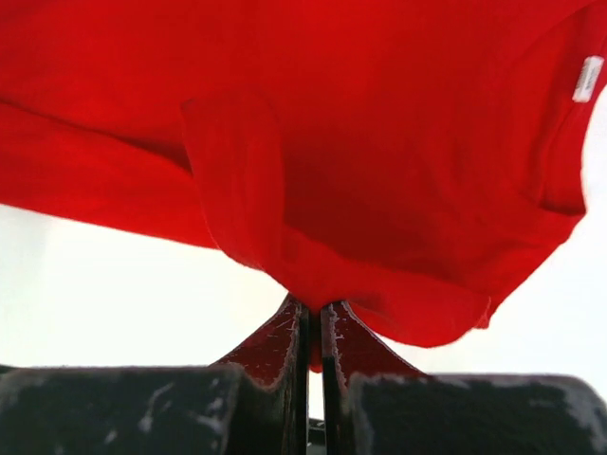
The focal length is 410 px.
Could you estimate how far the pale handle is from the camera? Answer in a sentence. No pale handle in view, so I can't say.
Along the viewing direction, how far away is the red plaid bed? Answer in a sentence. I don't see a red plaid bed.
